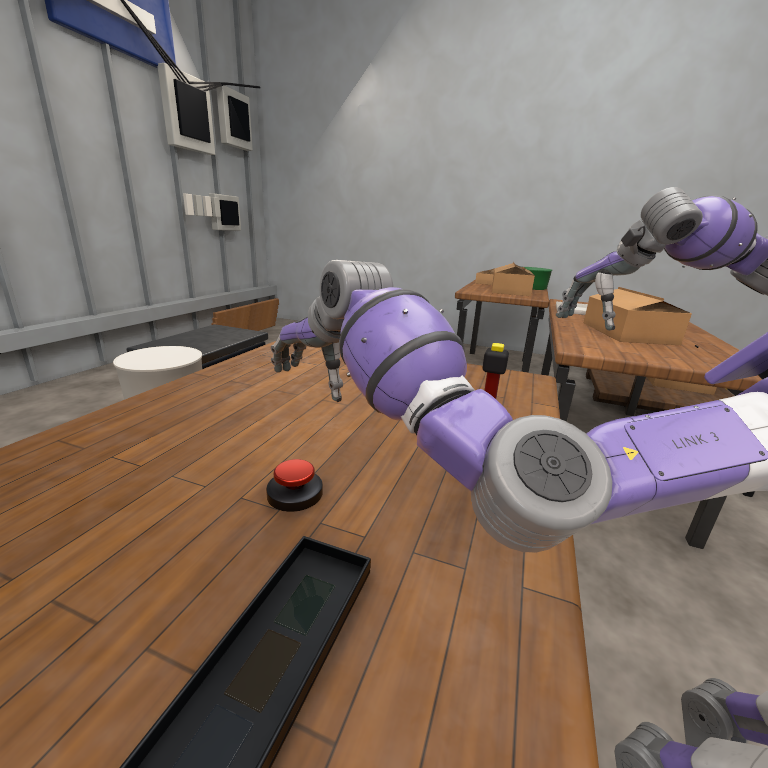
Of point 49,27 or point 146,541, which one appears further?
point 49,27

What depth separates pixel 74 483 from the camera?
2.341 ft

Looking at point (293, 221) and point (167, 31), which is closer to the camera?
point (167, 31)

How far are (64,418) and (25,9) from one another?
2812 mm

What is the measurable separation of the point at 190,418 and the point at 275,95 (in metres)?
5.367

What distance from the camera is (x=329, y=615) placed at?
487 mm

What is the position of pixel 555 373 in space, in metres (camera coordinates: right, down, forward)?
(0.800, -0.049, 1.828)

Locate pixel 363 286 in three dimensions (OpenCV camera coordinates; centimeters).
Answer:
(-2.3, -10.9, 43.7)

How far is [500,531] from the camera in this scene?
0.325 metres

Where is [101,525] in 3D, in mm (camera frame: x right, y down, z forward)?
(-447, 224, 620)

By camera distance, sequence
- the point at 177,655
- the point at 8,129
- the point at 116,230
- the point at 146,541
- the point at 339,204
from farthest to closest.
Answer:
the point at 339,204 > the point at 116,230 > the point at 8,129 > the point at 146,541 > the point at 177,655

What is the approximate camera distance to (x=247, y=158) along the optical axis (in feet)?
15.955

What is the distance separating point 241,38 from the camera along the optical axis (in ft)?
14.842

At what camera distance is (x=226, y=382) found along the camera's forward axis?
47.10 inches

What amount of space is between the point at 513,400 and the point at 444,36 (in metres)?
4.622

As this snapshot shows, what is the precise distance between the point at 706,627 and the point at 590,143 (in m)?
4.198

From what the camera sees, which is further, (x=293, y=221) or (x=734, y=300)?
(x=293, y=221)

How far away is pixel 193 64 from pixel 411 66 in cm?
226.0

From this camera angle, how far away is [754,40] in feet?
10.805

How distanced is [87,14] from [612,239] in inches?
195.67

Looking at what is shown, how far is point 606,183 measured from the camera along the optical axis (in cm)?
396.0

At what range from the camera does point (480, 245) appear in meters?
4.563

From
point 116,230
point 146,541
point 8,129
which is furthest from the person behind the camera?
point 116,230
